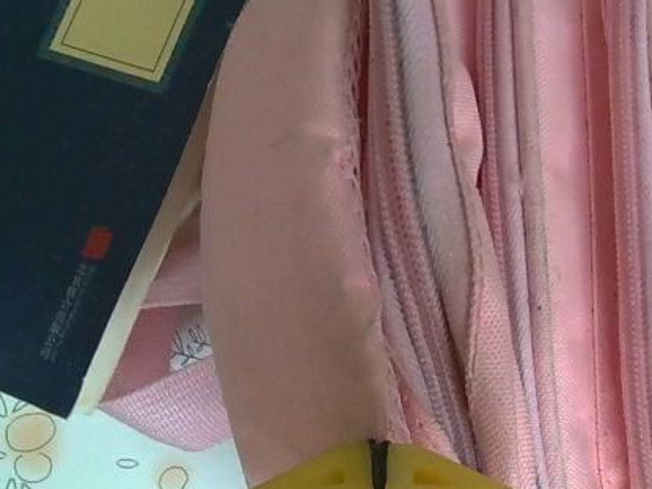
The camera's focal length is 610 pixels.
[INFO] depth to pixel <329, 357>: 0.097 meters
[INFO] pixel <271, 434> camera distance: 0.107 meters
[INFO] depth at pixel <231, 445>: 0.194 meters
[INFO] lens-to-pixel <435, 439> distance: 0.102 meters
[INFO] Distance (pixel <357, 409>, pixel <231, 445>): 0.113 meters
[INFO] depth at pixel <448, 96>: 0.107 meters
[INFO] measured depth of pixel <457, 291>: 0.104 meters
